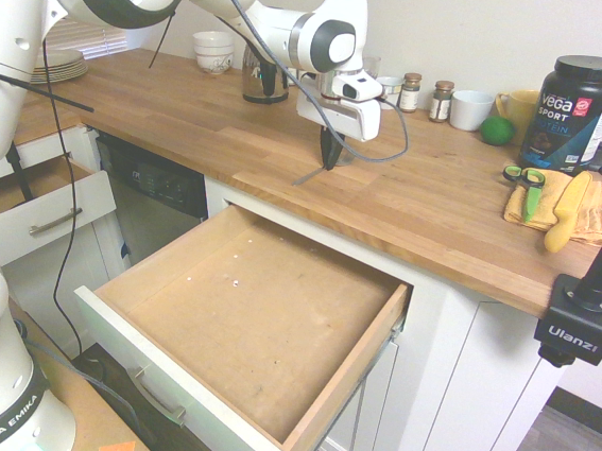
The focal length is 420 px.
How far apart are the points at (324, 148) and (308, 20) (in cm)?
28.6
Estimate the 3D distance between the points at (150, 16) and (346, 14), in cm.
42.6
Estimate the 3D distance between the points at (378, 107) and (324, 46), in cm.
17.4
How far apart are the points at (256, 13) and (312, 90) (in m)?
0.214
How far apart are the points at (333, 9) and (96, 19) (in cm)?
42.1
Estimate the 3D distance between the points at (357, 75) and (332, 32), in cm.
13.3
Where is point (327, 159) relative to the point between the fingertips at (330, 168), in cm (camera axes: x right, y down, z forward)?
-0.9, -1.7, -1.5
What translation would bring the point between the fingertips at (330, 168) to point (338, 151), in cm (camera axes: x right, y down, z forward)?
1.0, -3.3, -3.4
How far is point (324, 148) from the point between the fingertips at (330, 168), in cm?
4.9
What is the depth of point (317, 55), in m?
0.664
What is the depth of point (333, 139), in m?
0.850
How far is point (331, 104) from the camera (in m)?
0.818
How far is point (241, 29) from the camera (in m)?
0.678
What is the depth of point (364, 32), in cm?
73.3
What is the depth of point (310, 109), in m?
0.867
